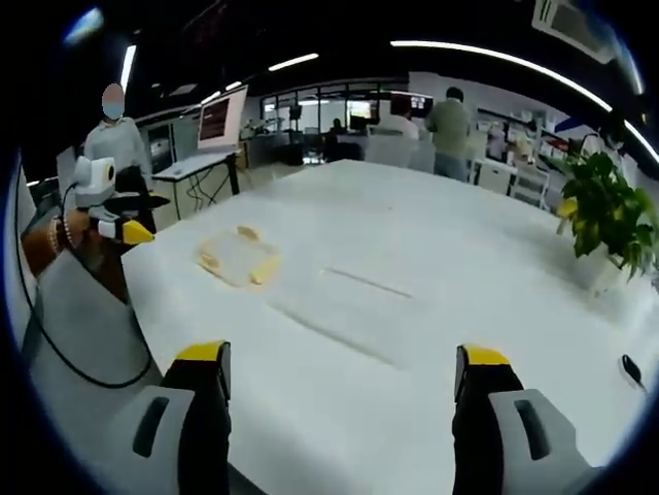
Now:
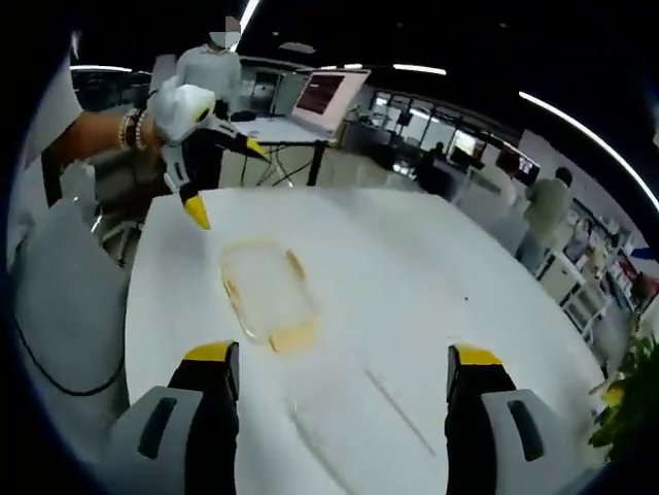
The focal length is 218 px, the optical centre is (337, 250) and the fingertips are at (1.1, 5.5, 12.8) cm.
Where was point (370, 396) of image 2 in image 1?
[340, 283]
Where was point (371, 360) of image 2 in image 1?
[333, 263]
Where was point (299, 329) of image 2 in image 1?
[267, 265]
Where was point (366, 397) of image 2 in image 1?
[337, 283]
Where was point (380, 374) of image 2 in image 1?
[344, 269]
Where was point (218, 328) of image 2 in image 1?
[212, 294]
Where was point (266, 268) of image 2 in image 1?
[228, 246]
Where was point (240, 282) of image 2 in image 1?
[214, 255]
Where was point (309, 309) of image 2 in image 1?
[270, 254]
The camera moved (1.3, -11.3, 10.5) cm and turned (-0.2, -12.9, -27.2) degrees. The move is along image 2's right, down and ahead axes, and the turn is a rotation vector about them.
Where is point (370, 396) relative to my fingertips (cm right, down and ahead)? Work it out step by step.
Match in image 1: (340, 283)
Lens distortion: too large to triangulate
Estimated depth ≈ 21.2 cm
Right of the camera ≈ 3.8 cm
Down from the camera ≈ 17.1 cm
From the fingertips = (right, down, depth) − fingertips = (3.8, 17.1, 21.2) − (1.1, 5.5, 12.8) = (2.7, 11.6, 8.4) cm
Would closing now pinch that exact spot? no
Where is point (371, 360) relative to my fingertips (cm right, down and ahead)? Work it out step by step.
Match in image 1: (333, 263)
Lens distortion: too large to triangulate
Estimated depth ≈ 25.3 cm
Right of the camera ≈ 4.3 cm
Down from the camera ≈ 14.2 cm
From the fingertips = (right, down, depth) − fingertips = (4.3, 14.2, 25.3) − (1.1, 5.5, 12.8) = (3.2, 8.7, 12.5) cm
Would closing now pinch that exact spot? no
